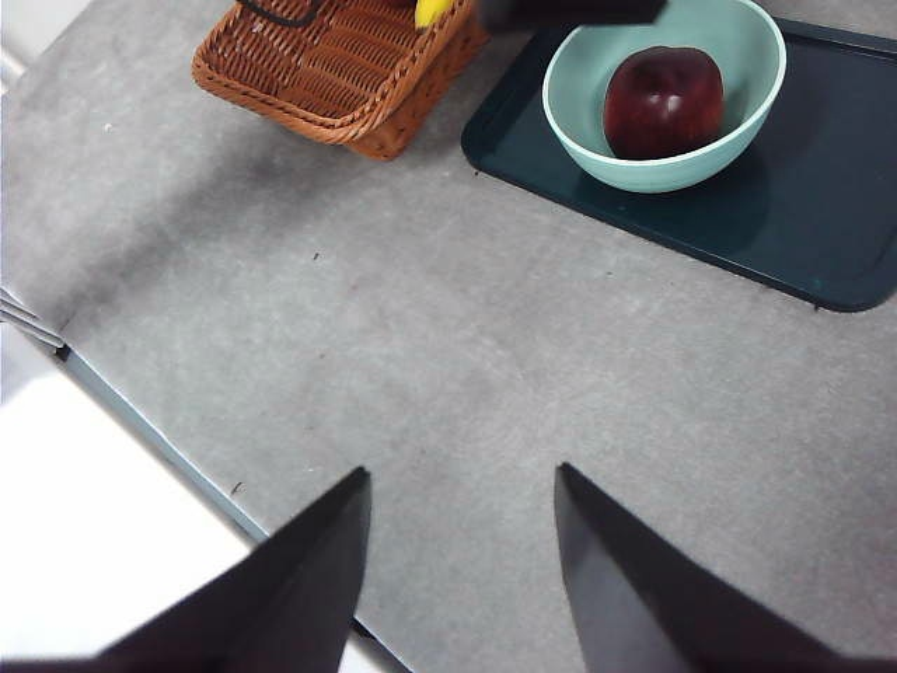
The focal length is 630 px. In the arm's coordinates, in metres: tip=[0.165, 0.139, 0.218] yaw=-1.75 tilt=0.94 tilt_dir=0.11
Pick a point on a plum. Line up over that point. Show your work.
Plum: at (665, 101)
Where the gripper would land: (615, 604)
Gap right in the image: about 0.059 m
Gap up in the image: about 0.223 m
Image right, in the arm's axes = (cos(yaw), sin(yaw)) = (cos(-1.75), sin(-1.75)) = (-0.178, -0.984)
Image up, in the arm's axes = (-sin(yaw), cos(yaw)) = (0.984, -0.178)
Move = gap right * image right + gap up * image up = 0.059 * (-0.178, -0.984) + 0.223 * (0.984, -0.178) = (0.209, -0.098) m
Goal = tip + move = (0.165, 0.139) + (0.209, -0.098) = (0.374, 0.041) m
Distance to move = sqrt(0.209^2 + (-0.098)^2) = 0.231 m
Lined up already (within 0.02 m)? 0.231 >= 0.02, so no
